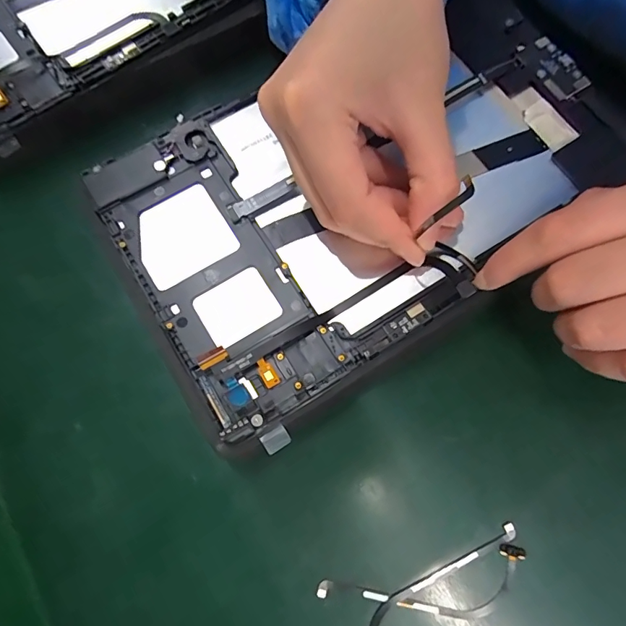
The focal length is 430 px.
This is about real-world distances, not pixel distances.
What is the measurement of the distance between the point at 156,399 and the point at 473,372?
0.496 ft

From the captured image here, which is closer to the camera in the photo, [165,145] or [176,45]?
[165,145]

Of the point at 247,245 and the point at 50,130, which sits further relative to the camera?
the point at 50,130

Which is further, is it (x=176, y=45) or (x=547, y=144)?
(x=176, y=45)

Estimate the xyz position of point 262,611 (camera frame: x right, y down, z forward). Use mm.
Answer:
(-21, 125, 176)

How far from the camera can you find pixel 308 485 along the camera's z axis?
19.0 cm

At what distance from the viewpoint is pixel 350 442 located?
0.194m

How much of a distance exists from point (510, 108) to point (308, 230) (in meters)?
0.125

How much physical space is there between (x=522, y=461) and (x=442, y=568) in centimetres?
5.9

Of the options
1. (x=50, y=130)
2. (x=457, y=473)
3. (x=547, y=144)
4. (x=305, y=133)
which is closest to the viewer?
(x=305, y=133)

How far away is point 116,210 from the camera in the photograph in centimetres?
21.7

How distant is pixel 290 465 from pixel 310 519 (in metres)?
0.025

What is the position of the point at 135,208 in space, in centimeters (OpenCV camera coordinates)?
(-8.4, -4.9, 21.7)

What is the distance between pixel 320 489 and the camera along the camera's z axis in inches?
7.46

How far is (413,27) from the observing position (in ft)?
0.535

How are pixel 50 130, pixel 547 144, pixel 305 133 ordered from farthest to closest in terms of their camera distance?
pixel 50 130, pixel 547 144, pixel 305 133

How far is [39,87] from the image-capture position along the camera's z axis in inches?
9.61

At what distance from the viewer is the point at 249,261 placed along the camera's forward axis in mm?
205

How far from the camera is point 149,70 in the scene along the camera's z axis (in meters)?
0.254

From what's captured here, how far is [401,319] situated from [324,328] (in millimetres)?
34

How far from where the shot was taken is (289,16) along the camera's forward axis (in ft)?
0.679

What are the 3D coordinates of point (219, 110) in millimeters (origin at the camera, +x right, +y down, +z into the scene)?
(-47, -102, 232)

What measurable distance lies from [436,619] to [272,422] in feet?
0.347
